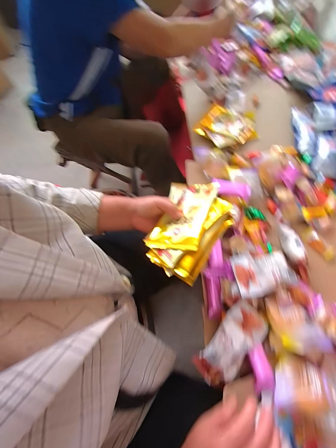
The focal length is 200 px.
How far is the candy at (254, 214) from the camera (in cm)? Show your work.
Edges: (244, 208), (265, 220)
True size ≈ 6.2 cm
Size in the image = √((265 − 244)² + (220 − 208)²) = 24 px
Depth = focal length × true size / size in the image = 200 × 6.2 / 24 = 51.7 cm
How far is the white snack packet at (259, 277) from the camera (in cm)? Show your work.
Edges: (238, 290), (295, 273)
True size ≈ 12.0 cm
Size in the image = √((295 − 238)² + (290 − 273)²) = 59 px
Depth = focal length × true size / size in the image = 200 × 12.0 / 59 = 40.7 cm
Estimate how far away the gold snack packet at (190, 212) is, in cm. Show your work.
Edges: (146, 245), (217, 185)
True size ≈ 18.0 cm
Size in the image = √((217 − 146)² + (245 − 185)²) = 93 px
Depth = focal length × true size / size in the image = 200 × 18.0 / 93 = 38.7 cm
